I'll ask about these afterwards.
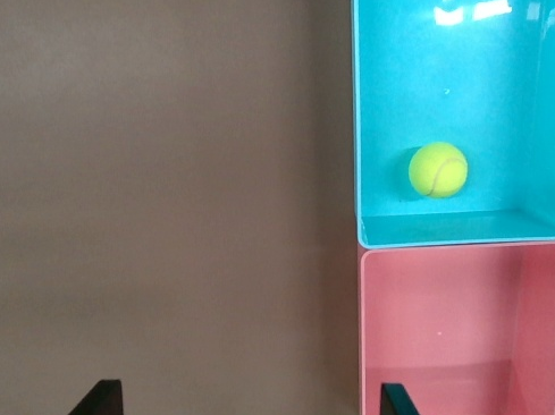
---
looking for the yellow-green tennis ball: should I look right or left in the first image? Right
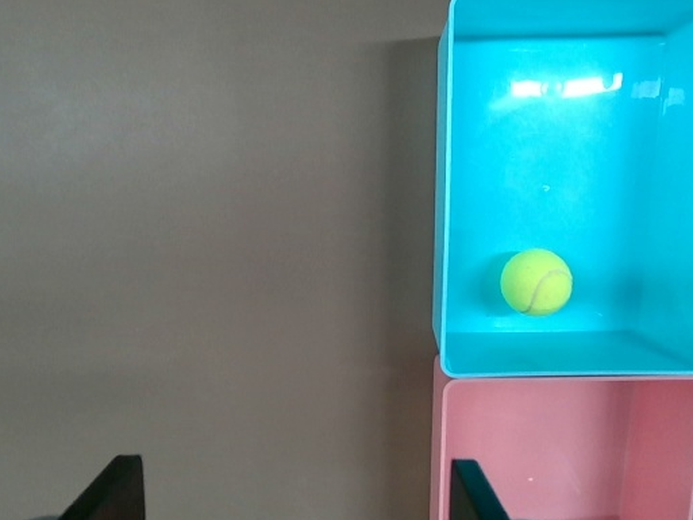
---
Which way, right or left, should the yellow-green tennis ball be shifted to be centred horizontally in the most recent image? Left
